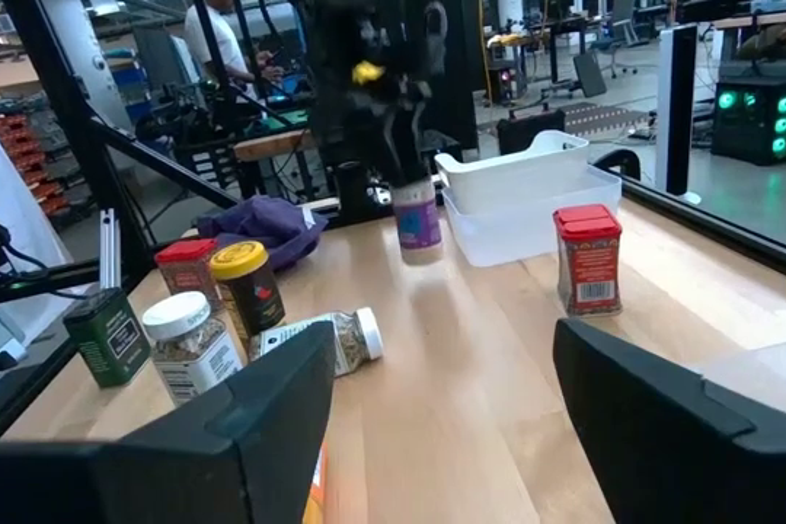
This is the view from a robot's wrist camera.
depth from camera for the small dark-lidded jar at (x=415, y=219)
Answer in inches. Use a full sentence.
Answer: The z-distance from the camera to the small dark-lidded jar at (x=415, y=219) is 19 inches.
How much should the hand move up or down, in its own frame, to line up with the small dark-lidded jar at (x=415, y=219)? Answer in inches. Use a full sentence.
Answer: The up/down offset of the small dark-lidded jar at (x=415, y=219) from the tool axis, in the gripper's frame, is 3 inches down.
